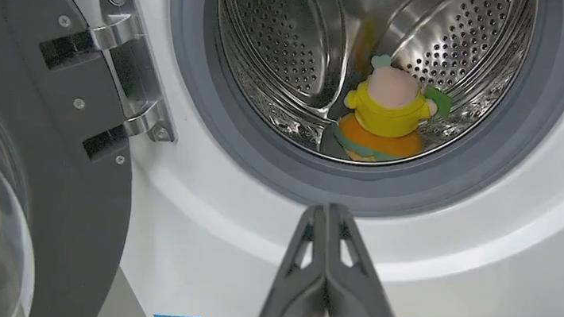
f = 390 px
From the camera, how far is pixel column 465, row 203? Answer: around 0.377 m
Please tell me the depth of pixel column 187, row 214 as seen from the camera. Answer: around 0.433 m
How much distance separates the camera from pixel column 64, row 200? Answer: around 0.324 m
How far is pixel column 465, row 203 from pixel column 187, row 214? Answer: around 0.294 m
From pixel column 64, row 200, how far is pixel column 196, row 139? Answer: around 0.127 m
